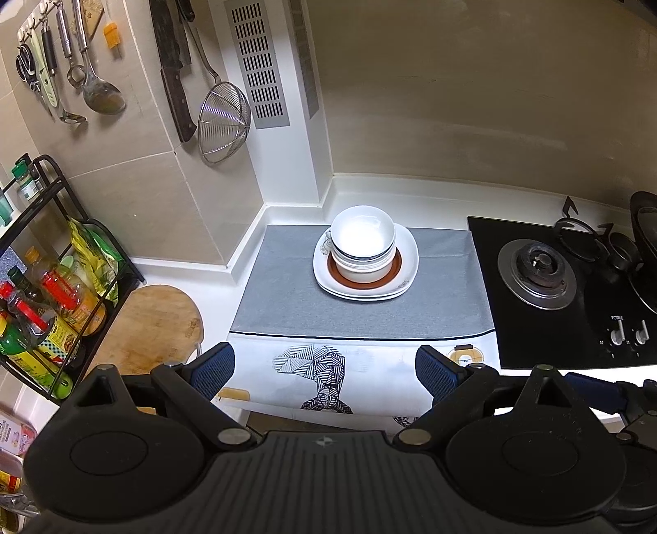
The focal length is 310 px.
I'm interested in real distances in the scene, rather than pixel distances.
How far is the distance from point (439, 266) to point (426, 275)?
3.9 cm

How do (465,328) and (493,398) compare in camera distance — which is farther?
(465,328)

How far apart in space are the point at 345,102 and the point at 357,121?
5.9cm

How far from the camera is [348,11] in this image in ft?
1.57

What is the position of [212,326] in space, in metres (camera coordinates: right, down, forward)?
(-0.229, 0.106, 0.583)

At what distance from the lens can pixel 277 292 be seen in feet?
2.03

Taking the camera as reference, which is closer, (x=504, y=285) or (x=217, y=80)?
(x=217, y=80)

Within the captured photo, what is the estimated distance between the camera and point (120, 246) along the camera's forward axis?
66.0 cm

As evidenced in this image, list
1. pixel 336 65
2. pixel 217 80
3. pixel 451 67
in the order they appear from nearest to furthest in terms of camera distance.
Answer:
1. pixel 217 80
2. pixel 451 67
3. pixel 336 65

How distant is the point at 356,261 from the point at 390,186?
1.124 feet

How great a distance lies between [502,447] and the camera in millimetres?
50

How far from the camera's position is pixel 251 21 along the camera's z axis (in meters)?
0.42

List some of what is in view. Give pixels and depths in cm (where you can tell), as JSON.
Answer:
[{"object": "gas hob", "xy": [575, 288], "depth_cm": 51.0}, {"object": "strainer", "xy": [224, 123], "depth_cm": 47.1}, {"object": "round wooden board", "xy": [152, 325], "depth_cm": 58.4}, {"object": "bottle rack", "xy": [57, 186]}, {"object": "black pan", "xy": [645, 247]}, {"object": "brown-rimmed plate", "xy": [395, 271], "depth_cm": 58.6}]

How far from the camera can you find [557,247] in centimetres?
59.3

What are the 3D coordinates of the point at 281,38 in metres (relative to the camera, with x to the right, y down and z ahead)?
(-0.084, -0.434, 0.441)

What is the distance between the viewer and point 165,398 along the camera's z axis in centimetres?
7.7

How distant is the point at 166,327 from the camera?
0.57 meters

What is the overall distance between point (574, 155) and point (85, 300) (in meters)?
1.24
